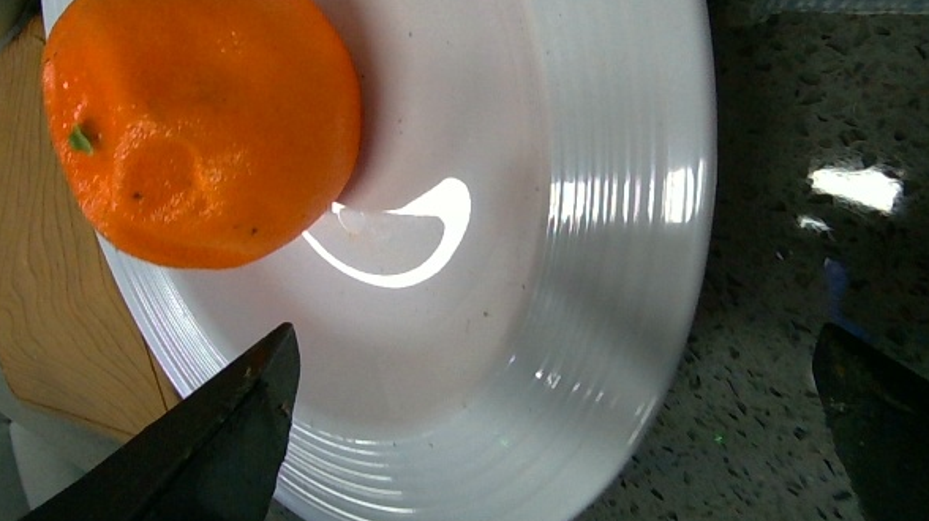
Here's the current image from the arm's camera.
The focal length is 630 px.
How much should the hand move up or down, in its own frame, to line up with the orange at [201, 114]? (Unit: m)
Looks like 0.021 m up.
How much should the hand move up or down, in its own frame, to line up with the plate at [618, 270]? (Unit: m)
Looks like 0.008 m up.
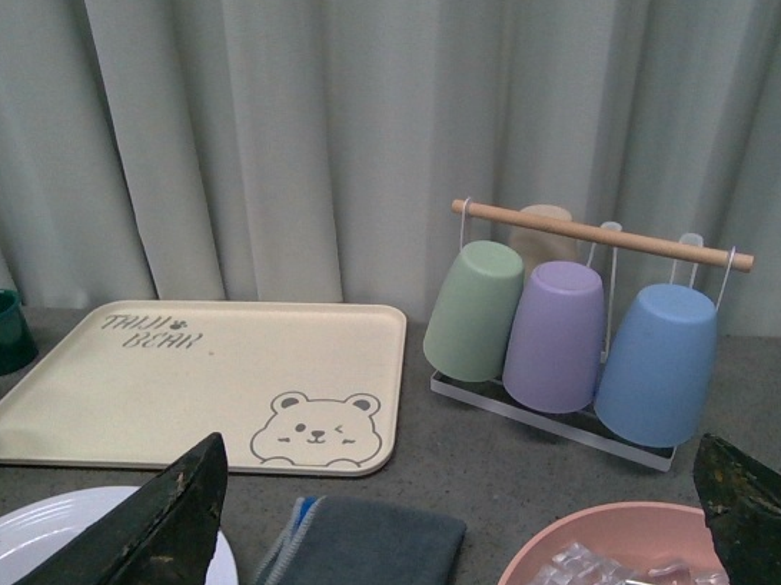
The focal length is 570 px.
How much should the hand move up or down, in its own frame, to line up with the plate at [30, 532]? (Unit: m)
Looks like 0.262 m down.
